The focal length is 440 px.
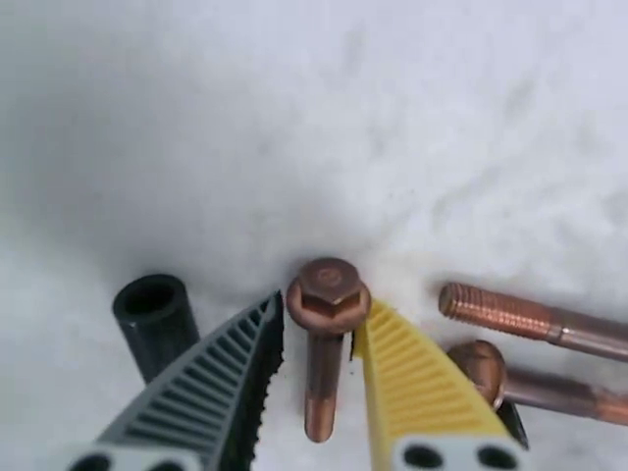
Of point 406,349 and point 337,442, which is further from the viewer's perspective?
point 337,442

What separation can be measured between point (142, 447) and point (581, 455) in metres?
0.15

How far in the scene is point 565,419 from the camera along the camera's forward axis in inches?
5.77

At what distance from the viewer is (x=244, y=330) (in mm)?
108

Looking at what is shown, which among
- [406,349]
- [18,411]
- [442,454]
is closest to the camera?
[442,454]

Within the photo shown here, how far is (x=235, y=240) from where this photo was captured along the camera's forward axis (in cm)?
11.2

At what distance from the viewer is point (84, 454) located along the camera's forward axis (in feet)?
0.24

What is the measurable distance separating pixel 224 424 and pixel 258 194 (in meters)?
0.05

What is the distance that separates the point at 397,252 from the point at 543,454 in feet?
0.34

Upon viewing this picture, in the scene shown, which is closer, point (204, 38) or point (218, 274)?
point (204, 38)

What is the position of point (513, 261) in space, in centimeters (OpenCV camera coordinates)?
(5.1, 0.6, 11.3)

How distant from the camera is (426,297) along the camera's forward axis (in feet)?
0.40

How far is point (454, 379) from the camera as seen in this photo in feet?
0.30

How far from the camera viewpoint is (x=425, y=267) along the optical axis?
11.6cm

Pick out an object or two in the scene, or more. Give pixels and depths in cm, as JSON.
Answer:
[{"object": "bolt", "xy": [326, 295], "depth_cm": 10.3}]

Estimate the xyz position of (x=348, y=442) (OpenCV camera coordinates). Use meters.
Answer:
(0.012, 0.074, 0.161)

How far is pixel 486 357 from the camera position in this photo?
0.410 feet
